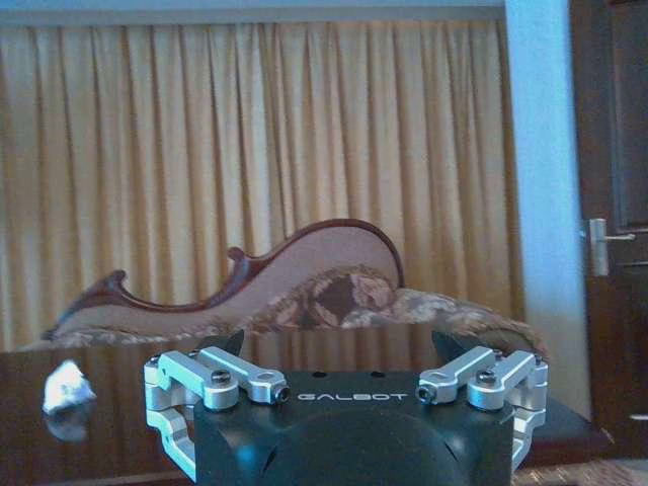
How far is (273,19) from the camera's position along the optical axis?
2.405 meters

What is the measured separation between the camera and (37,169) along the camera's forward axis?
7.663 ft

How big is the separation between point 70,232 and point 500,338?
94.15 inches

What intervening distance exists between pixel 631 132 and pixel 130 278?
260.1 cm

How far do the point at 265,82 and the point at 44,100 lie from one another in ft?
4.334

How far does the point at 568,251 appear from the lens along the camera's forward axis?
178.1 centimetres

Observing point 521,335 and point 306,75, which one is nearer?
point 521,335

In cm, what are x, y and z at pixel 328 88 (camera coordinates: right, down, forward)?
(5.6, -99.7, 250.9)

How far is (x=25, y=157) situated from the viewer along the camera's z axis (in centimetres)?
232.8

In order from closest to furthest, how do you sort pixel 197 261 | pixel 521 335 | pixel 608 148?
1. pixel 521 335
2. pixel 608 148
3. pixel 197 261

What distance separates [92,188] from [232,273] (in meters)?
1.151

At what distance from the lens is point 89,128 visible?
2.363m

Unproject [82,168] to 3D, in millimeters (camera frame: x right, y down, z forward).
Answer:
(-1424, -463, 2360)

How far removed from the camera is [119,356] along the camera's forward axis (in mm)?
621

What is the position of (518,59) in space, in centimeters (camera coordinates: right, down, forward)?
(105.0, -98.5, 207.4)

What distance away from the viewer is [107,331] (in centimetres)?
164.3

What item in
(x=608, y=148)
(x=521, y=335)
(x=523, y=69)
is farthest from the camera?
(x=523, y=69)

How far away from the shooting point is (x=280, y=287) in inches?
72.83

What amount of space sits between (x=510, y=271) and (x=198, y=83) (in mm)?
2301

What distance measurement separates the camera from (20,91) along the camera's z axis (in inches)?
91.54

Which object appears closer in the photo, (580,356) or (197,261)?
(580,356)

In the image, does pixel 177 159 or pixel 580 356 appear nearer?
pixel 580 356

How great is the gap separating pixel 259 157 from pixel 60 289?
144.0 centimetres
